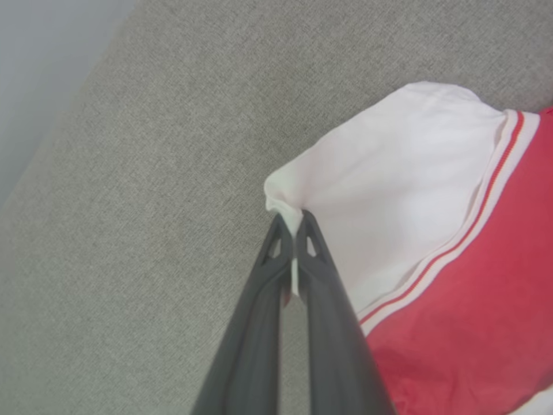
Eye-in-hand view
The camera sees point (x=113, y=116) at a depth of 21.7 cm.
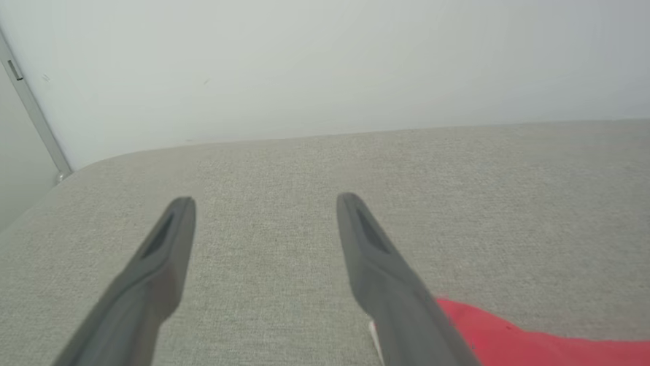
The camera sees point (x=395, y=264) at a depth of 8.0 cm.
